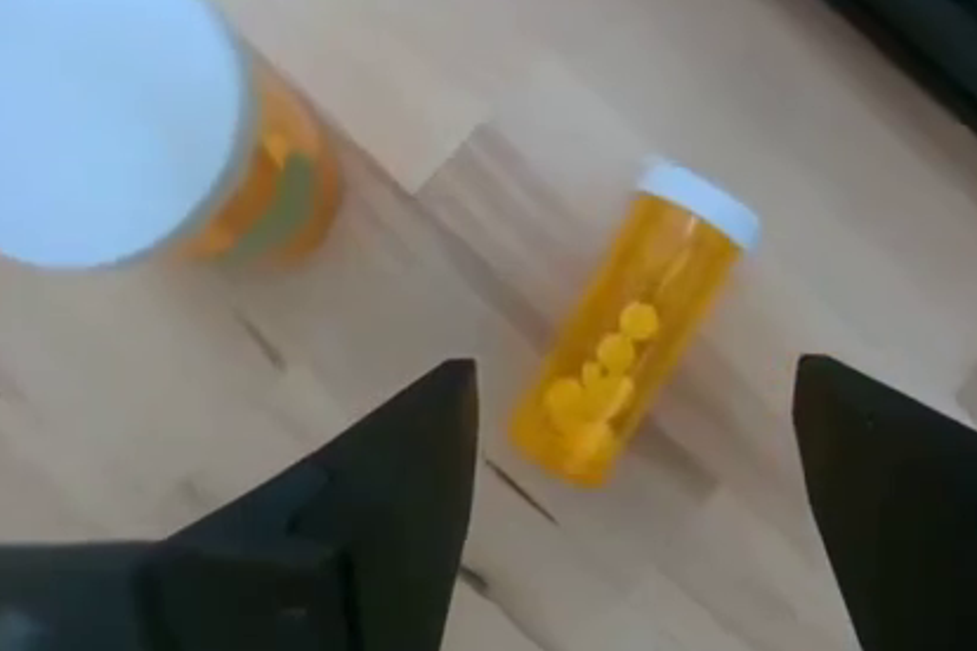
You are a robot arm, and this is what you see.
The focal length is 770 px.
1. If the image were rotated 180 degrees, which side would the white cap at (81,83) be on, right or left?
right
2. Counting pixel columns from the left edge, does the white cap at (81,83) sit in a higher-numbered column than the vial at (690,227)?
no
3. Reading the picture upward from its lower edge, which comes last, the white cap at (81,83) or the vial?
the white cap
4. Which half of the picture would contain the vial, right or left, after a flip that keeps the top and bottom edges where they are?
left
